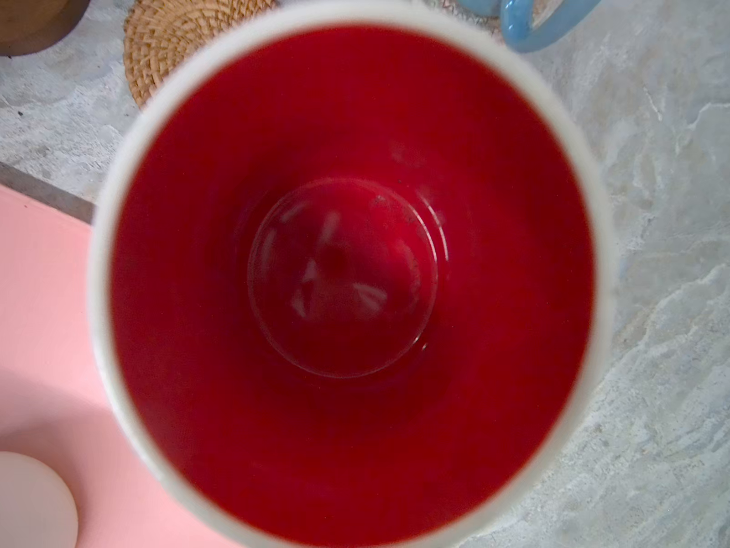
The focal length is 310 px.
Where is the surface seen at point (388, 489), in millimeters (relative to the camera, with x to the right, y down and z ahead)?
(5, 41, 61)

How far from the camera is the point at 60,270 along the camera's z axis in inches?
7.25

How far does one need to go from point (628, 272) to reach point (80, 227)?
385 millimetres

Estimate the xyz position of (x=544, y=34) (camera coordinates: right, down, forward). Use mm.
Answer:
(95, -118, 177)

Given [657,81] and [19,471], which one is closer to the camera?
[19,471]

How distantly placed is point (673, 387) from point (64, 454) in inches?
17.51

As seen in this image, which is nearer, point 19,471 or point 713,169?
point 19,471

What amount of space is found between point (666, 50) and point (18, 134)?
1.476ft

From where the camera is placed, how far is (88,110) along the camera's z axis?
192mm

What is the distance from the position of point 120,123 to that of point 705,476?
49.9 centimetres

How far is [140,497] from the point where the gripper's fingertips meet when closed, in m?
0.191

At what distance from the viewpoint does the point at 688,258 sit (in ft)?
0.836

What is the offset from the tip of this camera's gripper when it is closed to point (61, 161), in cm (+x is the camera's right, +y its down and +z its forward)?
(-18.5, -12.3, 9.8)

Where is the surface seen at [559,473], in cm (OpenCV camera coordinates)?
(14.9, 14.4, 23.5)

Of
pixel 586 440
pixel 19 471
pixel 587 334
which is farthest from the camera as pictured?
pixel 586 440

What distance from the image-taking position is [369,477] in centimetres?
6.4

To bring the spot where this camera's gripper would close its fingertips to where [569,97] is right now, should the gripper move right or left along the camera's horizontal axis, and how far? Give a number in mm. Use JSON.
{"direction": "right", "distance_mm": 155}

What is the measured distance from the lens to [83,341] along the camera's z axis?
0.185 m

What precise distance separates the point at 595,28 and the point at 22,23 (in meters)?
0.373

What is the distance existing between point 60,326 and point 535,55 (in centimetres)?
36.6

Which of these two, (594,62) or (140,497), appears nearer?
(140,497)

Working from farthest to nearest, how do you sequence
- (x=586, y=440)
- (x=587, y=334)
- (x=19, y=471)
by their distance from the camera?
1. (x=586, y=440)
2. (x=19, y=471)
3. (x=587, y=334)

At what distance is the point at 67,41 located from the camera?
0.191 m

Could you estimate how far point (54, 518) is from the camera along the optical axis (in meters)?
0.162

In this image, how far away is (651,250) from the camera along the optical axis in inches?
9.84

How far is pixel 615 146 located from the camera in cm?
24.7

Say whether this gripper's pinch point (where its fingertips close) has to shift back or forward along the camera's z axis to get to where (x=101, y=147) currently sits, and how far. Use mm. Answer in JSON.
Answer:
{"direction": "forward", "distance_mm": 102}
